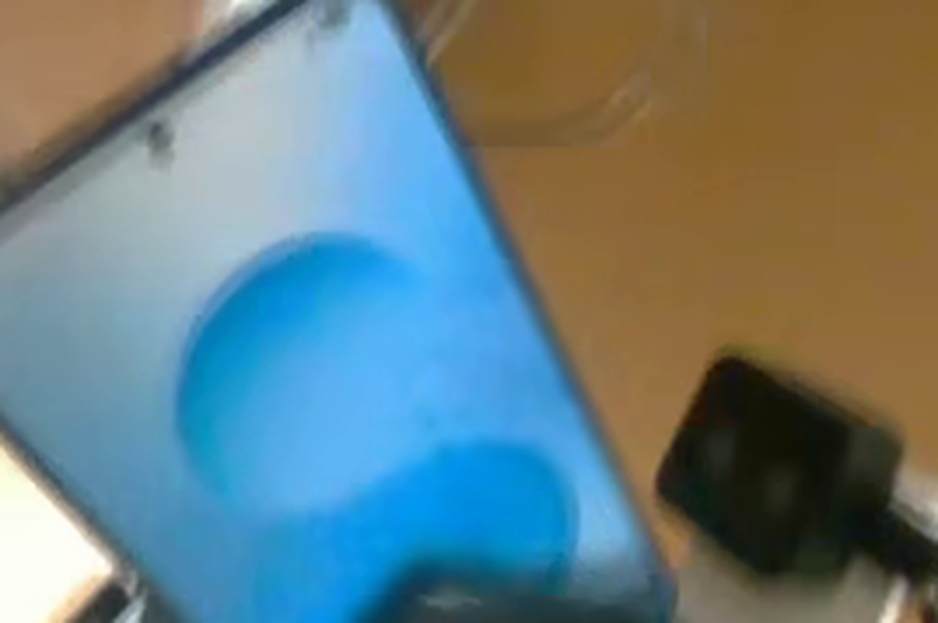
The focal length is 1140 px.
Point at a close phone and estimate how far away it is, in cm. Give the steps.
Pixel: (222, 309)
Edges: (139, 570), (506, 241)
Size in pixels = √((506 − 139)² + (570 − 241)²) = 493 px
Actual size ≈ 7.3 cm
Distance = focal length × actual size ÷ size in pixels = 1140 × 7.3 ÷ 493 = 16.9 cm
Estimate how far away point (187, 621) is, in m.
0.171
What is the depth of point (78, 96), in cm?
41.0
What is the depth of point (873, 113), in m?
0.806
